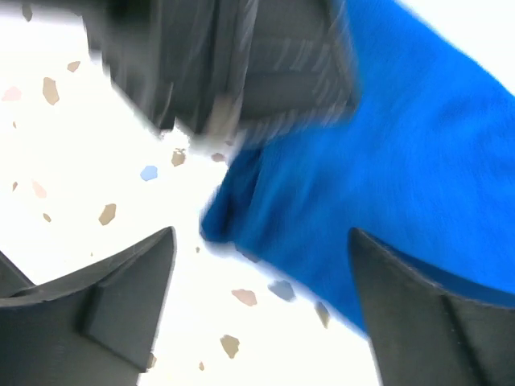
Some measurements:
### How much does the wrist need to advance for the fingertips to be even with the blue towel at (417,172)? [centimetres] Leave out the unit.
4.0

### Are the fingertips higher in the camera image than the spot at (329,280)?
yes

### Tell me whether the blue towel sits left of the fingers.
no

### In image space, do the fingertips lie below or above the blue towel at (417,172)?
below

